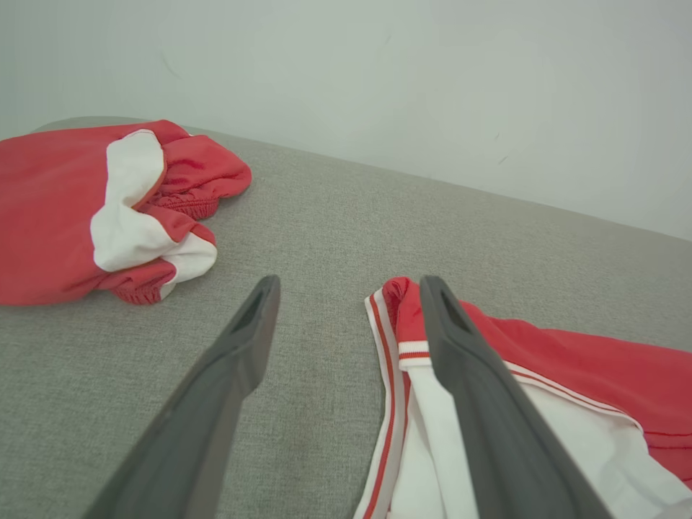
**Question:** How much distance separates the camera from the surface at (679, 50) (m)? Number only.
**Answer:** 0.497

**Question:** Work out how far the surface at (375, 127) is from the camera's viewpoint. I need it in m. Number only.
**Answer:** 0.567

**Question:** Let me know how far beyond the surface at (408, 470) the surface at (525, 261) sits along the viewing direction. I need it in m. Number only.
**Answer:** 0.167

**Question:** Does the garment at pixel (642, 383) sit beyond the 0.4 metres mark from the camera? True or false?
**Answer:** false

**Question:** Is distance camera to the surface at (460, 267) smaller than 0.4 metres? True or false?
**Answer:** true

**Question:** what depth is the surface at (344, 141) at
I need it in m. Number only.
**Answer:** 0.581

